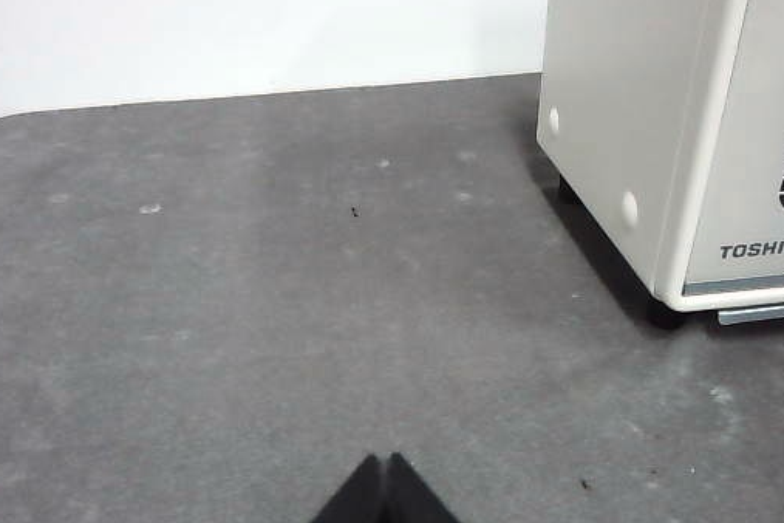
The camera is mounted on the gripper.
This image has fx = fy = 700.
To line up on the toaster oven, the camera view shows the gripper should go up.
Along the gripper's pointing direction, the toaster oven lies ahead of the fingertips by 17.0 centimetres.
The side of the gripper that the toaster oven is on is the right.
